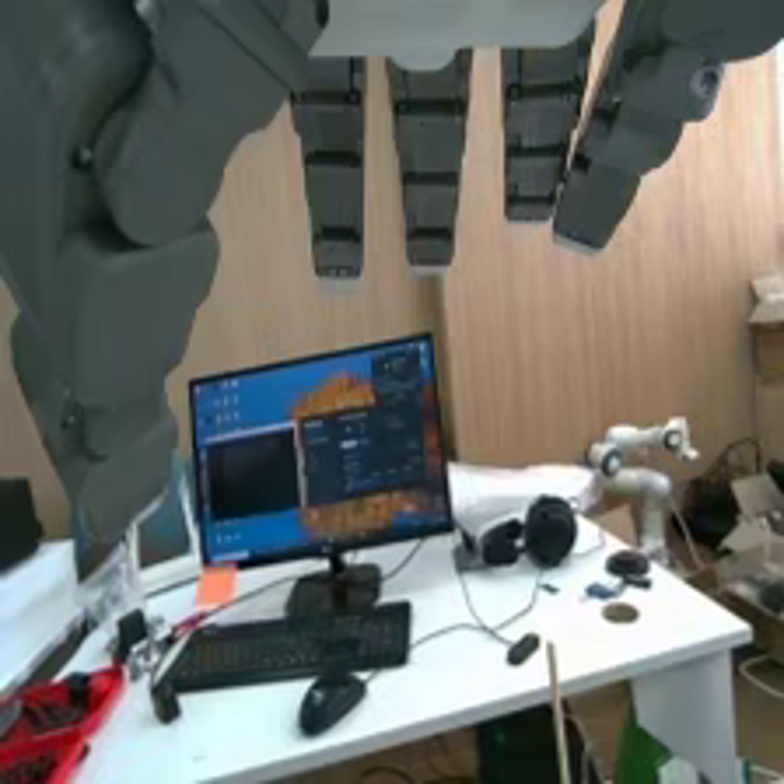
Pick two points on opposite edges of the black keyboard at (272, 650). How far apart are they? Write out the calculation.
True size ≈ 43.3 cm
Edge pixels: (175, 664), (407, 633)
Apparent size = sqrt((407 - 175)^2 + (664 - 633)^2) = 234 px
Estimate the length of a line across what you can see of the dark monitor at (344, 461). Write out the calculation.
True size ≈ 54.2 cm
Edge pixels: (197, 480), (443, 449)
Apparent size = sqrt((443 - 197)^2 + (480 - 449)^2) = 248 px
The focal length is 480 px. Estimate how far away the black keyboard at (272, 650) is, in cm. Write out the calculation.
Distance = focal length * true size / apparent size = 480 * 43.3 / 234 = 88.8 cm
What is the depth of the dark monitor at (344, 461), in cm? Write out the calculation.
Distance = focal length * true size / apparent size = 480 * 54.2 / 248 = 104.9 cm
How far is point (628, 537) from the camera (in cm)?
220.9
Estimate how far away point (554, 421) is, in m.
2.691
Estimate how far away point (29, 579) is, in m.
1.068
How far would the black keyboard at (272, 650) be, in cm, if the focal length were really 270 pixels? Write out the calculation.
Distance = focal length * true size / apparent size = 270 * 43.3 / 234 = 50.0 cm
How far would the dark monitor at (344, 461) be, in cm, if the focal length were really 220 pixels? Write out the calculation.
Distance = focal length * true size / apparent size = 220 * 54.2 / 248 = 48.1 cm
